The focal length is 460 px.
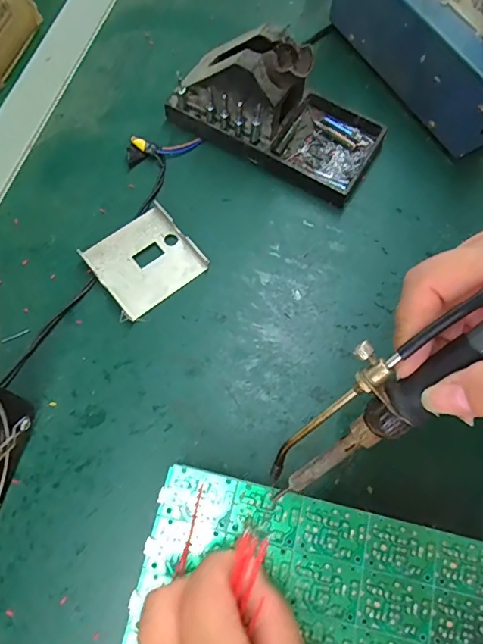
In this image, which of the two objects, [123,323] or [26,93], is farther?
[26,93]

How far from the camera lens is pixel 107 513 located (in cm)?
27.8

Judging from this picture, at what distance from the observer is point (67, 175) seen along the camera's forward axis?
14.40 inches

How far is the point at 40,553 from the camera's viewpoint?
270 mm

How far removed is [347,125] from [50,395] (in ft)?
0.996

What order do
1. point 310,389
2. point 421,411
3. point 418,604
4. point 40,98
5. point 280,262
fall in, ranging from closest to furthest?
point 421,411, point 418,604, point 310,389, point 280,262, point 40,98

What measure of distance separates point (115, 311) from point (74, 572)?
16.2 centimetres

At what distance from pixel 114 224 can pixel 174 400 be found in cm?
14.3

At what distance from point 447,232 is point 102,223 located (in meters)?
0.260

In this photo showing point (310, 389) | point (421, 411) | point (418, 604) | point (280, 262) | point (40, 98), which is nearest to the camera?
point (421, 411)

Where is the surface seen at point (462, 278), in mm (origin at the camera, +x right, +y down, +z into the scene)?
(84, -17, 176)

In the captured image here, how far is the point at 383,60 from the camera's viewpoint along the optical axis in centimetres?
39.1

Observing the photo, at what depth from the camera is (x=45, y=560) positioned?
26.8 centimetres

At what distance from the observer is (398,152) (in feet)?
1.255

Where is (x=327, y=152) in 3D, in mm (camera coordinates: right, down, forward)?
(68, -134, 368)

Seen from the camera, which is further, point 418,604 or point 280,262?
point 280,262

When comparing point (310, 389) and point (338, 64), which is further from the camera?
point (338, 64)

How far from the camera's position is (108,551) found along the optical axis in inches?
10.71

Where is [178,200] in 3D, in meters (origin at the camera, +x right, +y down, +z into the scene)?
(-0.048, -0.093, 0.354)

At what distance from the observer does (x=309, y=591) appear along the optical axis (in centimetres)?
22.8

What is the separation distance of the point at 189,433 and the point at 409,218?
0.751 feet

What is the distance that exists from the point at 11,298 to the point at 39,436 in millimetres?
101

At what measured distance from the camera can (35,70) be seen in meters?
0.410
